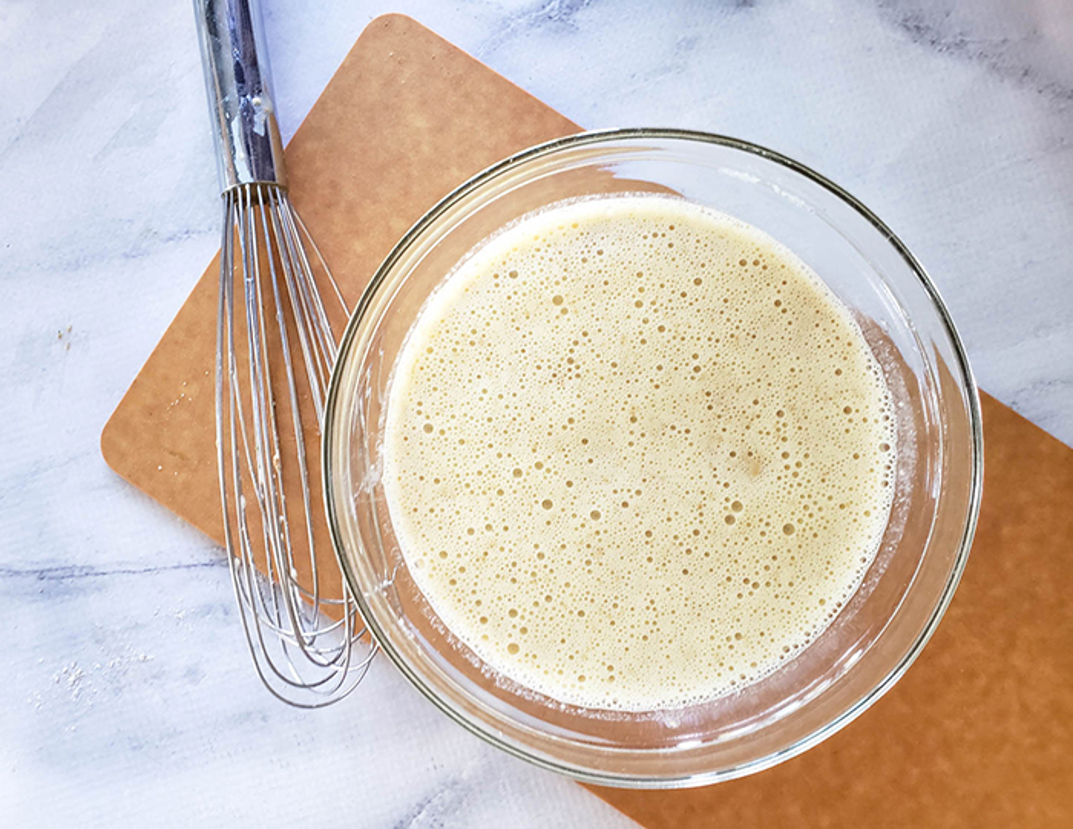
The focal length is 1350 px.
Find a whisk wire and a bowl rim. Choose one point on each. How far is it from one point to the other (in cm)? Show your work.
Whisk wire: at (262, 455), depth ≈ 48.0 cm
Bowl rim: at (482, 725), depth ≈ 44.6 cm
Offset across the image ≈ 11.9 cm
Depth offset = 48.0 − 44.6 = 3.4 cm
Total distance = √(offset across the image² + depth offset²) = √(11.9² + 3.4²) = 12.4 cm
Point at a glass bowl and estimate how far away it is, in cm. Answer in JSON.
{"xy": [885, 584], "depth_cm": 46.1}
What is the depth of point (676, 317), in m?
0.449
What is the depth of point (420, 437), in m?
0.461
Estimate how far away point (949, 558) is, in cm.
44.7
